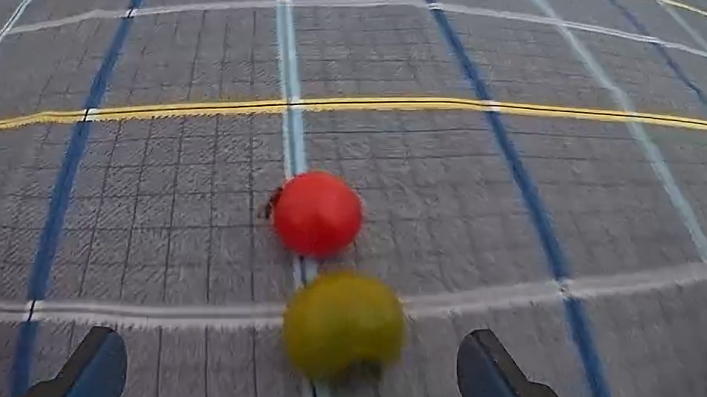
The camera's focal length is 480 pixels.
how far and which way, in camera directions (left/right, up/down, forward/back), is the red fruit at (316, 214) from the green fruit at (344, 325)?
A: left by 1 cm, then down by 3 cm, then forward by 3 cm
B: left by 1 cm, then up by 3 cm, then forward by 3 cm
B: left by 1 cm, then up by 3 cm, then forward by 3 cm
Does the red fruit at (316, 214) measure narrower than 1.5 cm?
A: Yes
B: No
B: No
